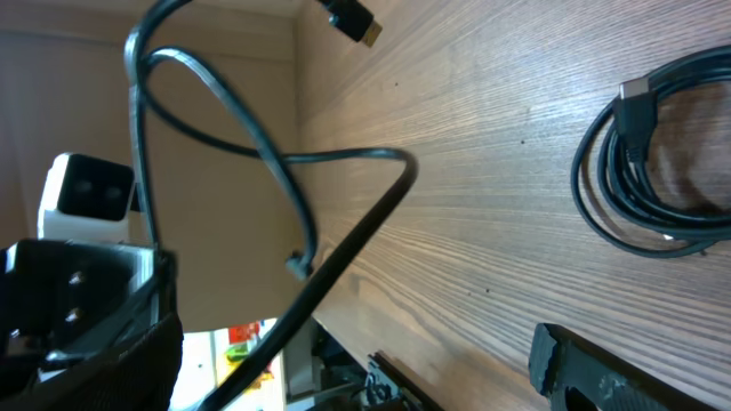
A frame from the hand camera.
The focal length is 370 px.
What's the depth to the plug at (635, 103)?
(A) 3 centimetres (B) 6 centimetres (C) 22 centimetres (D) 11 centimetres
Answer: C
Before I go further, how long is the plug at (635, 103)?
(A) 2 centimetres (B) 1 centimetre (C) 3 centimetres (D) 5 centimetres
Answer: D
